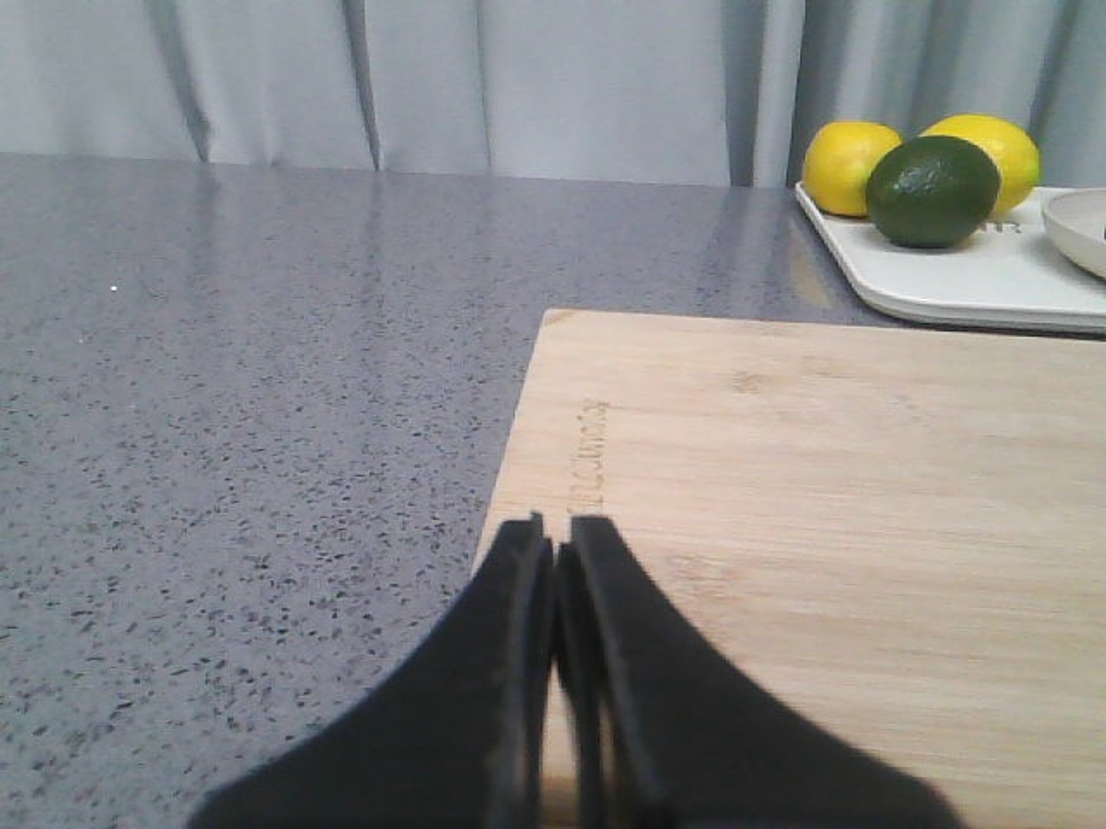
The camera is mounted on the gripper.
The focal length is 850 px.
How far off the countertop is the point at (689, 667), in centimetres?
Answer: 9.1
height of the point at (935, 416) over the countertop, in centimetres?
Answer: 1.6
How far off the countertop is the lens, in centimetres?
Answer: 15.0
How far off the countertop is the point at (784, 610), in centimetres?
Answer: 1.6
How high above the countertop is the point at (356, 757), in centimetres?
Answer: 9.6
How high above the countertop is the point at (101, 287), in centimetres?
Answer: 0.0
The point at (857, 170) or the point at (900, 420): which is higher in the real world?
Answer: point at (857, 170)
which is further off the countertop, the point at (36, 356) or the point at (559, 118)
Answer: point at (559, 118)
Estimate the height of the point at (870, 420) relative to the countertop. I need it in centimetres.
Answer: 1.6
